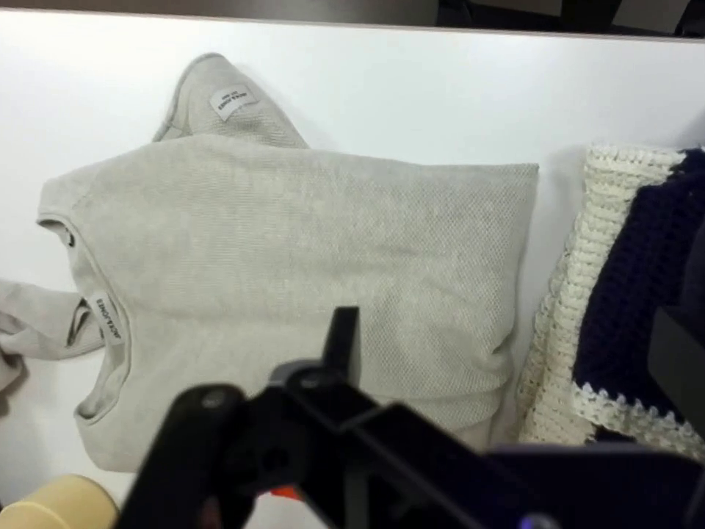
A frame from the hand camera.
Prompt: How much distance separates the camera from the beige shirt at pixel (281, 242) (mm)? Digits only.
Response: 357

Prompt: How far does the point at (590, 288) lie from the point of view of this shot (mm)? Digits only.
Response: 333

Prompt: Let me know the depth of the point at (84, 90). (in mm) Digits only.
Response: 451

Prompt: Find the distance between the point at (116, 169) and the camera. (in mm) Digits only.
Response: 420

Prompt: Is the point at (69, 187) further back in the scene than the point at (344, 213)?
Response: yep

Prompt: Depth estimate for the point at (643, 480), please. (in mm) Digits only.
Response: 84

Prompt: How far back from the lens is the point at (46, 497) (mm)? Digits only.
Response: 503

